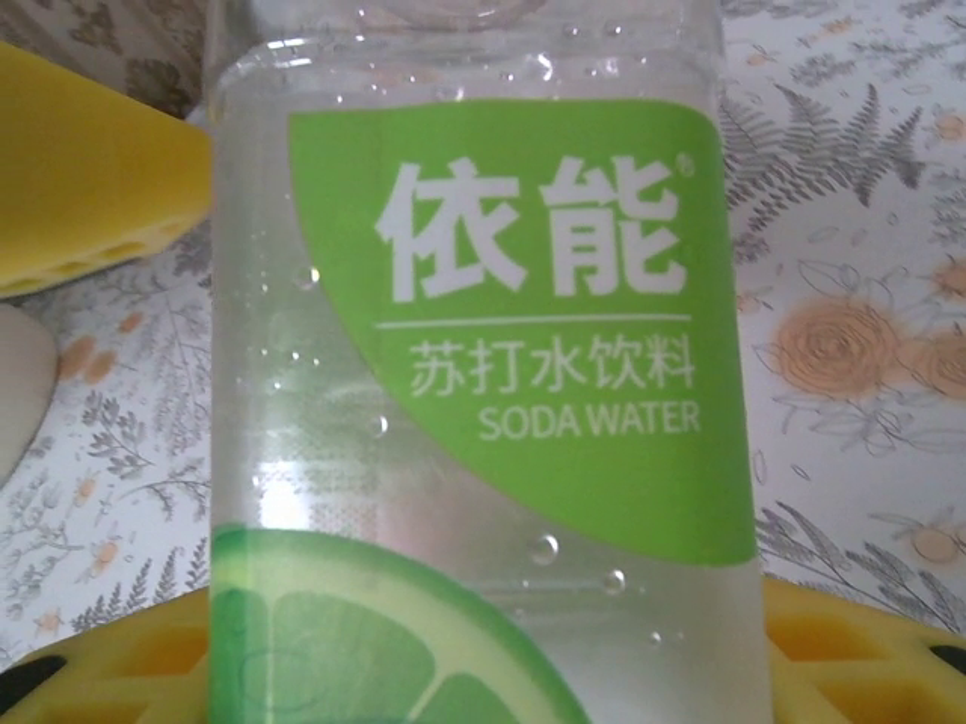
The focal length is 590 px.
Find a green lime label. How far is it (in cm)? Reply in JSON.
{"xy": [498, 300], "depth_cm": 5.0}
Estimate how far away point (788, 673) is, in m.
0.058
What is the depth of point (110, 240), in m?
0.116
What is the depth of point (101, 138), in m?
0.114
